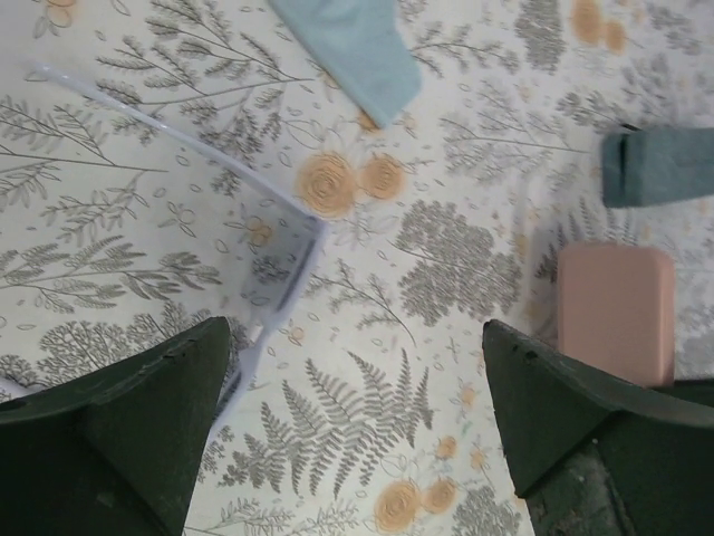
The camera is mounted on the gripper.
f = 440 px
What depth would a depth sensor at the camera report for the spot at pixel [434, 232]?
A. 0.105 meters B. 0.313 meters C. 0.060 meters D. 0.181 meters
B
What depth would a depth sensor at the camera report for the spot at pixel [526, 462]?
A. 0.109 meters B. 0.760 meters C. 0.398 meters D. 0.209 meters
A
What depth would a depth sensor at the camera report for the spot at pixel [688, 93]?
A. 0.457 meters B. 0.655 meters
A
